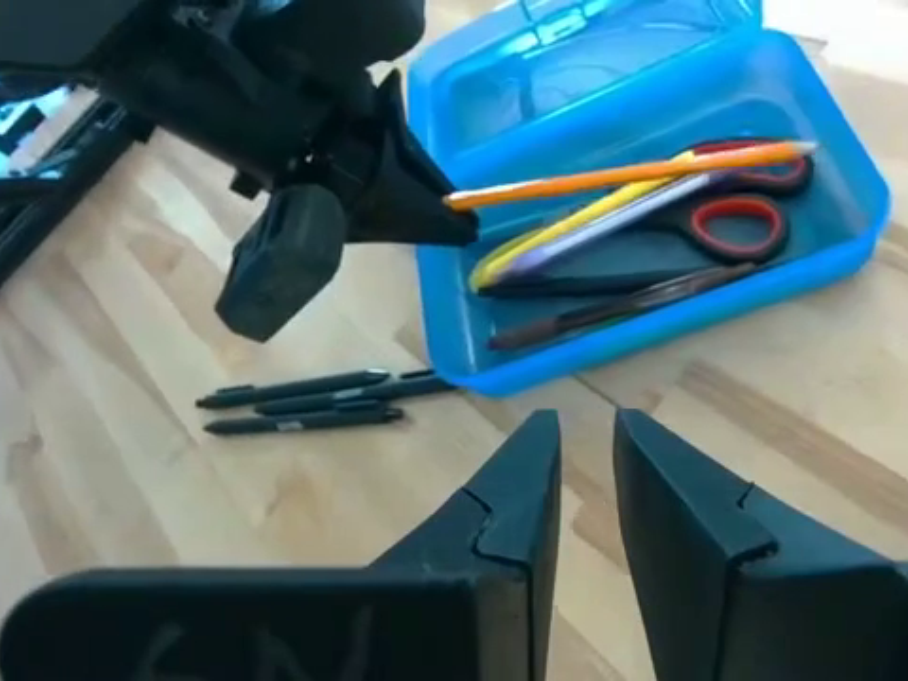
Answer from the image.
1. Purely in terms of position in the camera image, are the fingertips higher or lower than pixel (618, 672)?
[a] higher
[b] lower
a
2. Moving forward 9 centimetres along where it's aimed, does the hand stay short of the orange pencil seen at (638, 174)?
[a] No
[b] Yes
b
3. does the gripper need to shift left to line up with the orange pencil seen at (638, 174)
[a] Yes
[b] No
b
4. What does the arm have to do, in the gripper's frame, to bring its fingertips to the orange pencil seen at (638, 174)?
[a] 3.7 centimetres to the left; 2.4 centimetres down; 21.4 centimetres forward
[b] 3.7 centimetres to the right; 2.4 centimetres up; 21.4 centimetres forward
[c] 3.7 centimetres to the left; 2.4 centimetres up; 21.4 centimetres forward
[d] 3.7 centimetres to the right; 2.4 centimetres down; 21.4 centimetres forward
b
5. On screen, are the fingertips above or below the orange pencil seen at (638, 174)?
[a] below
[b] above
a
